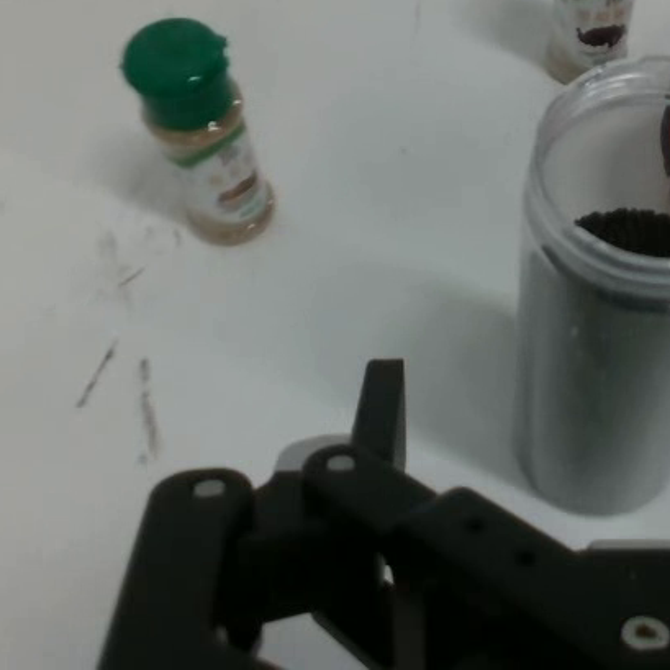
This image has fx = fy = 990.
(1) If you pull the green lid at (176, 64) toward the centre of the photo, on which side of it are you, left or right? Return JSON.
Solution: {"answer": "right"}
(2) From which side should air be blown at the green lid to move it toward the photo's middle, left or right? Return JSON.
Solution: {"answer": "left"}
